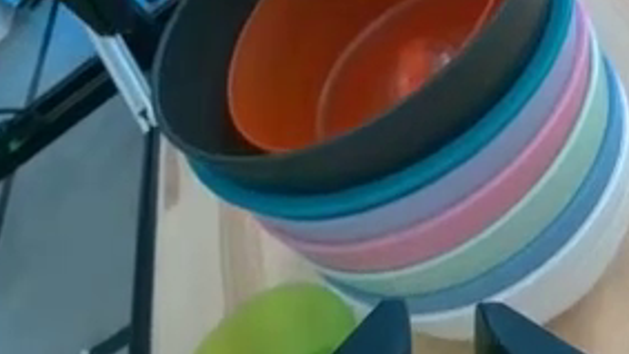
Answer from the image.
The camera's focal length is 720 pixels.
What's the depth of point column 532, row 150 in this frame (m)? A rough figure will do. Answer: 0.22
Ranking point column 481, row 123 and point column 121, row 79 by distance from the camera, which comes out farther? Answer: point column 121, row 79
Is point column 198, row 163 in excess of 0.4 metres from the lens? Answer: No
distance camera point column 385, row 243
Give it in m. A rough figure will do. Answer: 0.24
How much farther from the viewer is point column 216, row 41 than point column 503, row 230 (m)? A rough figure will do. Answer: 0.06
